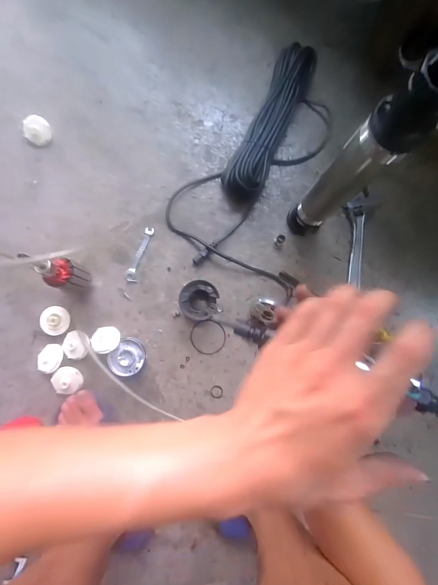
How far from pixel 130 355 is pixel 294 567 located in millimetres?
403

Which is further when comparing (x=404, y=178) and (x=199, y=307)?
(x=404, y=178)

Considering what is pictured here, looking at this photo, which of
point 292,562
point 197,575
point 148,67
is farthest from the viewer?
point 148,67

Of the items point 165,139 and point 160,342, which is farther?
point 165,139

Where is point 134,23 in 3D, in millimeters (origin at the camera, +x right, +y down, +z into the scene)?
(-205, -650, 685)

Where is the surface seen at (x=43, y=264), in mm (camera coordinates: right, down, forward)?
(-266, -42, 428)

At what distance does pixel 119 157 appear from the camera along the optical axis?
63.1 centimetres

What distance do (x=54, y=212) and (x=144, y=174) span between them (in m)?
0.208

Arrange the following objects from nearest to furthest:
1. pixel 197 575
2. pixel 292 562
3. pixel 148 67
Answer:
pixel 292 562
pixel 197 575
pixel 148 67

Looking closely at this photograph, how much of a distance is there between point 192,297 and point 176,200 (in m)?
0.218

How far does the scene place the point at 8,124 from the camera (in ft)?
2.043

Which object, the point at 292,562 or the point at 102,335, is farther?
the point at 102,335

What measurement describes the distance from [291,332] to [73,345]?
48.8 centimetres

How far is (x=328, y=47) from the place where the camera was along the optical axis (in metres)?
0.670

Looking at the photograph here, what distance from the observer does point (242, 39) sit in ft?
2.298

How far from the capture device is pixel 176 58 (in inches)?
26.54

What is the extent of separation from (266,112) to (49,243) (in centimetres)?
54.1

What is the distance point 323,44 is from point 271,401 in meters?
0.849

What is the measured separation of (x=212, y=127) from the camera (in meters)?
0.655

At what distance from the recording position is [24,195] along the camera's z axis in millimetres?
609

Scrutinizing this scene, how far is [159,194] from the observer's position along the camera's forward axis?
619 millimetres

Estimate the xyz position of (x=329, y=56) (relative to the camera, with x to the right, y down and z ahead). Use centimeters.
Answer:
(26.3, -56.4, 67.6)

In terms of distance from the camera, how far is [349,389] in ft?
0.517
